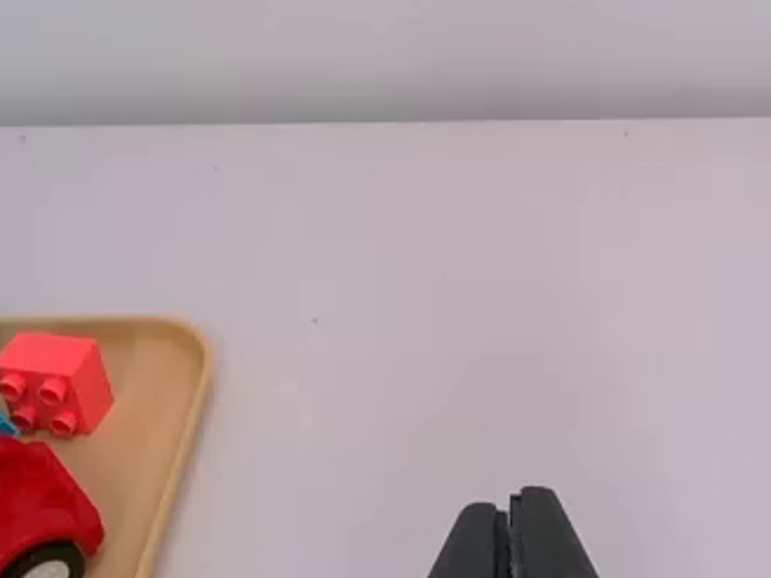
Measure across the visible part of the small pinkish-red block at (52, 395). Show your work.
True size ≈ 3.8 cm
Edge pixels: (52, 334), (52, 435)
Apparent size = 435 - 334 = 101 px
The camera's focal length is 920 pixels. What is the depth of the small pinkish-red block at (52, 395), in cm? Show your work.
Depth = focal length × true size / apparent size = 920 × 3.8 / 101 = 34.6 cm
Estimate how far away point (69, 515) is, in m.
0.286
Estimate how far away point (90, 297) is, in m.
0.417
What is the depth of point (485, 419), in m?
0.359
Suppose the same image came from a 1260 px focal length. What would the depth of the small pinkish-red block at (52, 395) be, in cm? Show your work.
Depth = focal length × true size / apparent size = 1260 × 3.8 / 101 = 47.4 cm
